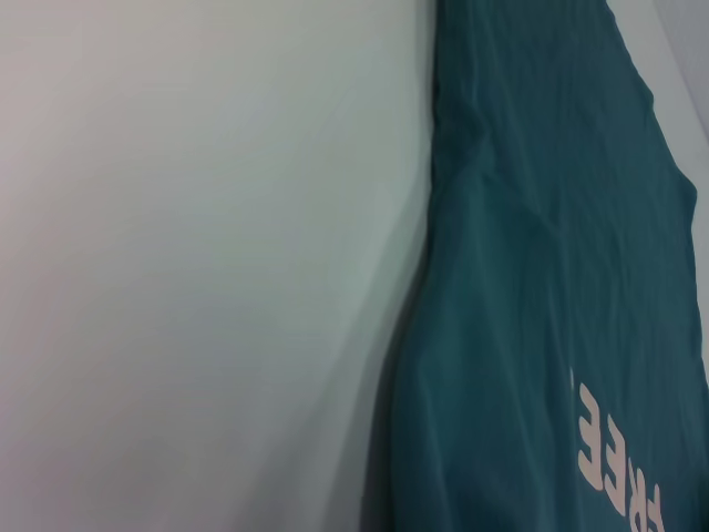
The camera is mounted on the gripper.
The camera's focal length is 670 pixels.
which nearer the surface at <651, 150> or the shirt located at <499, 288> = shirt located at <499, 288>
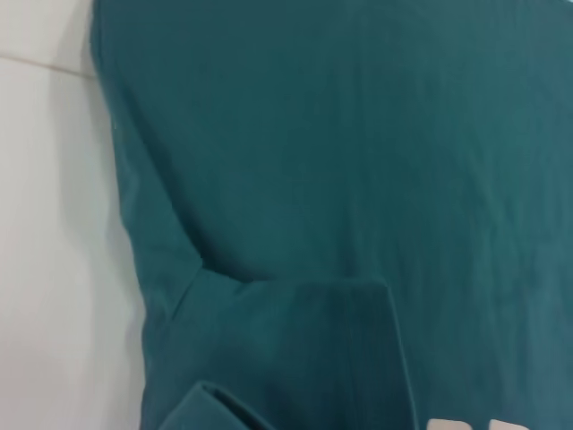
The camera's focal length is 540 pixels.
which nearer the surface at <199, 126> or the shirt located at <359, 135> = surface at <199, 126>
